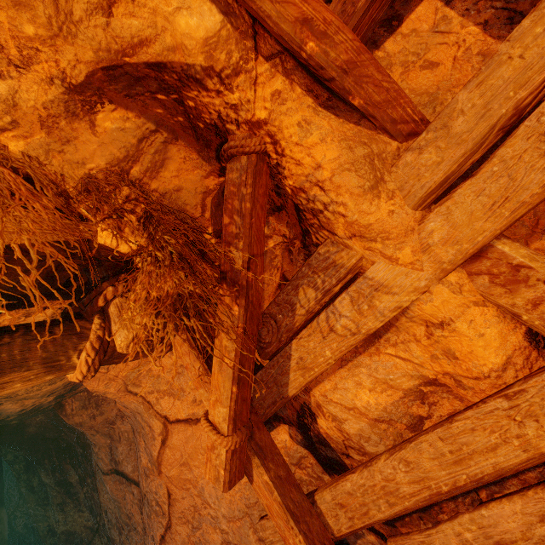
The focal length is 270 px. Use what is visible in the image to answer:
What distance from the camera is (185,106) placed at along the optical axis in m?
1.43

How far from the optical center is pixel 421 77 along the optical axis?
1.33 meters

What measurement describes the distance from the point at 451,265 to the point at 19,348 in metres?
2.10

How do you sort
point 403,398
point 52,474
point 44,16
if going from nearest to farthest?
point 44,16, point 403,398, point 52,474

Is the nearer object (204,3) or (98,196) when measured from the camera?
(204,3)

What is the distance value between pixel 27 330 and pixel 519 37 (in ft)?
8.42

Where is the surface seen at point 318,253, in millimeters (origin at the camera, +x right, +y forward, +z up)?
(254, 1494, 105)

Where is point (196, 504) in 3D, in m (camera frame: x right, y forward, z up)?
(-0.71, 2.53, -2.16)

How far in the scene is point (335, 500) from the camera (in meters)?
1.45

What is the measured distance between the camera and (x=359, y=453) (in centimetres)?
160

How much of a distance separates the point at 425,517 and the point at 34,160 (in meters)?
2.66

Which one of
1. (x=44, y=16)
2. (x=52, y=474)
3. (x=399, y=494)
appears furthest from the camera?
(x=52, y=474)

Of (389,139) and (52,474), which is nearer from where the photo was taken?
(389,139)

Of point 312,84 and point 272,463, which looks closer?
point 312,84

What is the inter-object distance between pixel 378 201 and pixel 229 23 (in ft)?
3.16

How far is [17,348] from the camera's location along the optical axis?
4.53 feet

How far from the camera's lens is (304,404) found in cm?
181

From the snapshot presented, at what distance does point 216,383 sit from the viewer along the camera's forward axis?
4.87 feet

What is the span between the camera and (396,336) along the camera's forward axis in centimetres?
144

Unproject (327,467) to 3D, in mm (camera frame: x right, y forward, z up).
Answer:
(381, 1892, -1357)

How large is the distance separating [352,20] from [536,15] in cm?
66

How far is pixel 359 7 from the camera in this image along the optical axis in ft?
3.85

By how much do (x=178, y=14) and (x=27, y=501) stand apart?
25.2 feet
